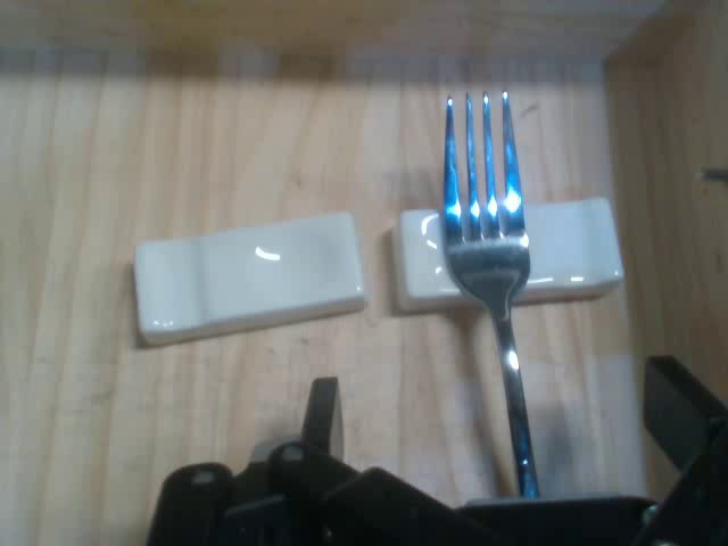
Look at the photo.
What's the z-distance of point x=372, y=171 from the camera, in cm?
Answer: 25.9 cm
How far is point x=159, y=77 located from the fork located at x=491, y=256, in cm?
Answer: 14.6 cm
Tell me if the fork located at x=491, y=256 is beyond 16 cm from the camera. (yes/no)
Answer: Yes
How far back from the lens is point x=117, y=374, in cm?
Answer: 23.4 cm
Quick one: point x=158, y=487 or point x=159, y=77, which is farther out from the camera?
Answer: Point x=159, y=77
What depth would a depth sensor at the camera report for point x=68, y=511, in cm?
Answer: 22.1 cm
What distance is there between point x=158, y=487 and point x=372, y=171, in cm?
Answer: 13.3 cm
